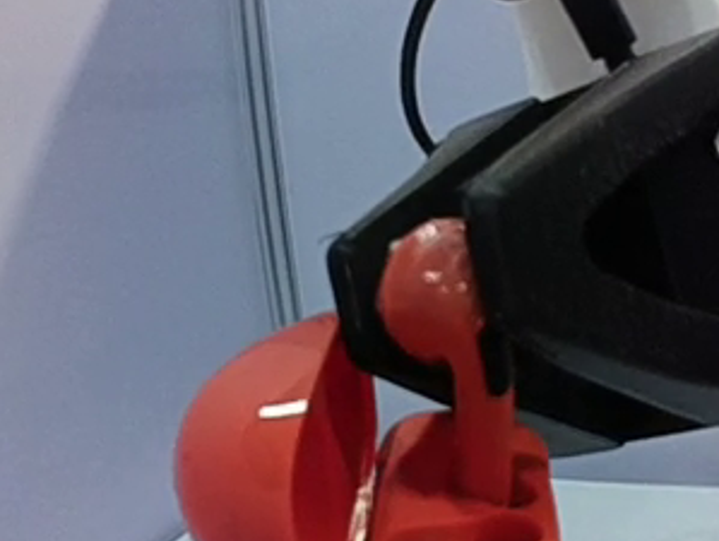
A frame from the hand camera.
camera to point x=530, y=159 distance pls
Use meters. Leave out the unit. 0.089
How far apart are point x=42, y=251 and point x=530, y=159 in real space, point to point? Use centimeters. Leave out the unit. 74.1
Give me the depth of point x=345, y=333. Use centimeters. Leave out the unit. 9.3
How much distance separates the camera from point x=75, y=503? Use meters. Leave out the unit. 0.775
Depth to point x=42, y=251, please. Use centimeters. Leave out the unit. 75.4
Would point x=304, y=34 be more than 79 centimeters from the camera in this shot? Yes.
